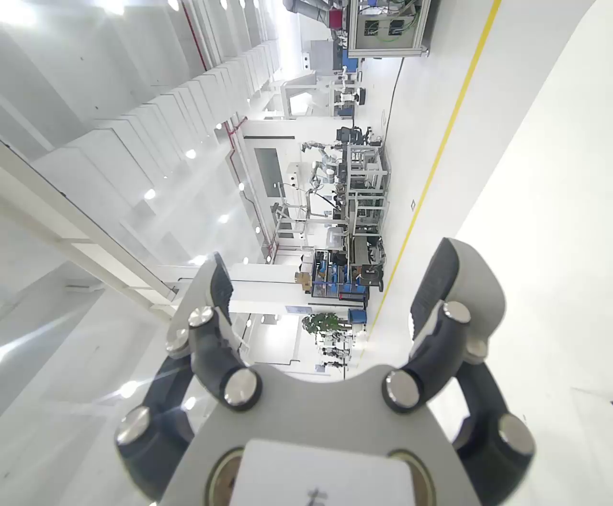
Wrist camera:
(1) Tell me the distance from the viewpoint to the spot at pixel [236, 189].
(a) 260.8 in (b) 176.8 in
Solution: (a) 260.8 in
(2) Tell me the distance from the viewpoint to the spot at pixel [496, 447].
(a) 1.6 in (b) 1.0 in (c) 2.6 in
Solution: (c) 2.6 in
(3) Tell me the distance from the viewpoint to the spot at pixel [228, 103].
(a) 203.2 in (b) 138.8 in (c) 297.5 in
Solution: (a) 203.2 in
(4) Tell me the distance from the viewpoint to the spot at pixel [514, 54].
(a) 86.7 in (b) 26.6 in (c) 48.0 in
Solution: (c) 48.0 in
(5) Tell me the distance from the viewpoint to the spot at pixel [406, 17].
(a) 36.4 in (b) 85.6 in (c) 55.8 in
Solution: (b) 85.6 in
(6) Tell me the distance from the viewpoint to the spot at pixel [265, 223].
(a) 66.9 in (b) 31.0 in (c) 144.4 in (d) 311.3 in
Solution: (d) 311.3 in
